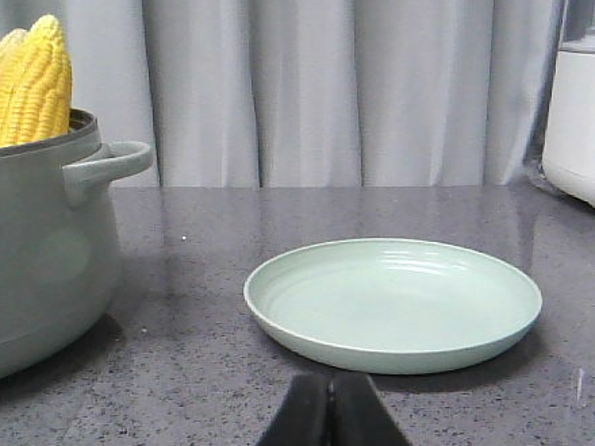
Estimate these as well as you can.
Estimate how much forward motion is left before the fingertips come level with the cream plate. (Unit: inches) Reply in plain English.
The axial distance from the jaws to the cream plate is 13.2 inches.

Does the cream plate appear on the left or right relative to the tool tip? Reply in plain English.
In the photo, the cream plate is found to the right of the gripper.

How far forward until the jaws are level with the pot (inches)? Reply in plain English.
Along where the gripper points, the separation between its tips and the pot is 9.0 inches.

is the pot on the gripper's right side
No.

